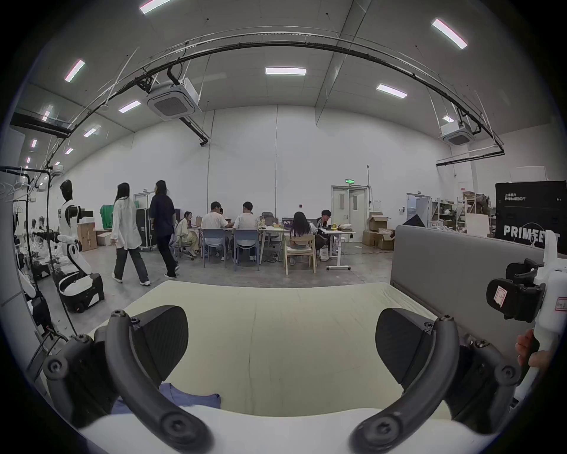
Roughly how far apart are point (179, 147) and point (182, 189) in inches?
73.96

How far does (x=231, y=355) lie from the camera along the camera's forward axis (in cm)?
56.2

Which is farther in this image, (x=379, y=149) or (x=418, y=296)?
(x=379, y=149)

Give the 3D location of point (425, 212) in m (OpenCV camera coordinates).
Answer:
(6.893, -0.740, 6.261)

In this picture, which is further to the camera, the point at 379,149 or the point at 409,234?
the point at 379,149

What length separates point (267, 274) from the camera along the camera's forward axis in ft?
9.877

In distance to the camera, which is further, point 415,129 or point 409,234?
point 415,129

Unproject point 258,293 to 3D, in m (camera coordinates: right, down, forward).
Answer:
(-0.192, 0.494, 1.197)

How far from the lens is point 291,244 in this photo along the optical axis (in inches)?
121.82

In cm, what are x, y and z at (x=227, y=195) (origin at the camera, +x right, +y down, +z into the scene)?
(-205.2, -119.9, 588.0)

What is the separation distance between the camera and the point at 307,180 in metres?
5.927

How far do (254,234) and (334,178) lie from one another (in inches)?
167.58

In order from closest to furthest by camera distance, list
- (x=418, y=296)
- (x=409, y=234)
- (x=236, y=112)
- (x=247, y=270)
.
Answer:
(x=418, y=296) → (x=409, y=234) → (x=247, y=270) → (x=236, y=112)

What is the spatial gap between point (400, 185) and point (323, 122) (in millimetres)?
4178

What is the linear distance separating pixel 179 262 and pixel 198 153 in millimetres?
4507

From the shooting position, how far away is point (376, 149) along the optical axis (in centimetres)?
584.3

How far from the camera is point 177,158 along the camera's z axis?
5645 millimetres

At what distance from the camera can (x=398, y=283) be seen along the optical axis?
1.122 meters

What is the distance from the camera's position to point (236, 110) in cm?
555.4

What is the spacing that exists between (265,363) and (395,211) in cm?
746.5

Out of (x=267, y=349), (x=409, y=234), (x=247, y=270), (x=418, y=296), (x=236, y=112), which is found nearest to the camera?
(x=267, y=349)

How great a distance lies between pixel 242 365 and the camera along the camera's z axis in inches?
20.12

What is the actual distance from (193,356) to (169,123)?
8597mm
